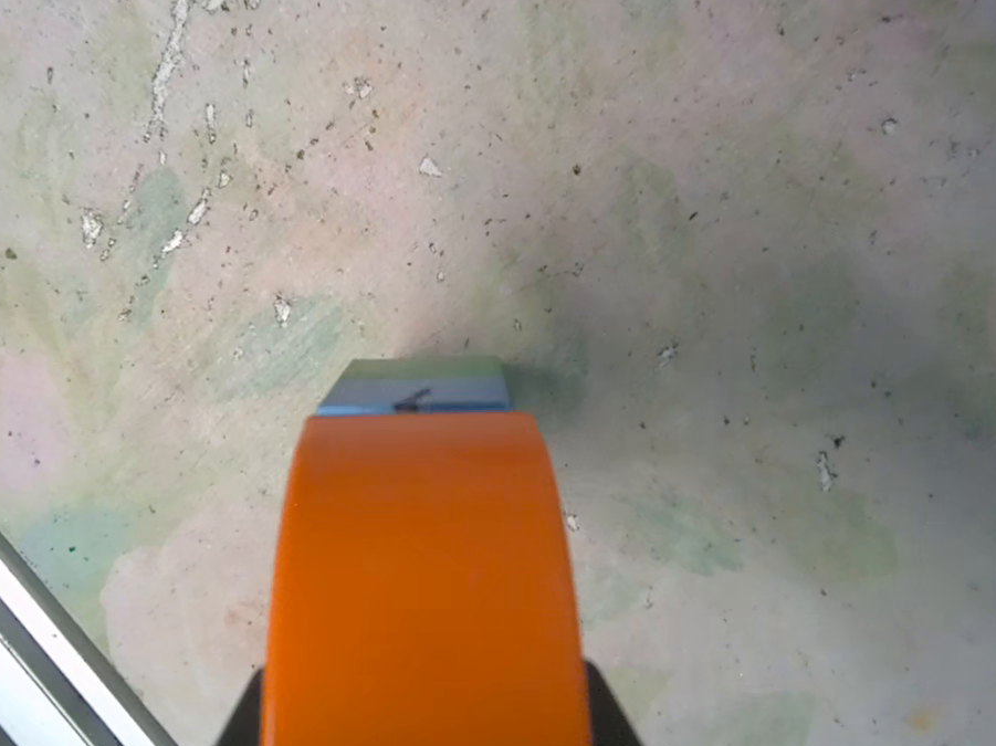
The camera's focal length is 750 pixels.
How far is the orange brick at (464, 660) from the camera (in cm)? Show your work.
Actual span ≈ 3.1 cm
Opposite edges: (268, 660), (582, 660)
Span in the image = 582 − 268 = 314 px
Distance from the camera = focal length × actual span / span in the image = 750 × 3.1 / 314 = 7.4 cm
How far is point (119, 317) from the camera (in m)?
0.242
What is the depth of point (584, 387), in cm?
23.5
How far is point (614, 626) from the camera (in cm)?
24.1
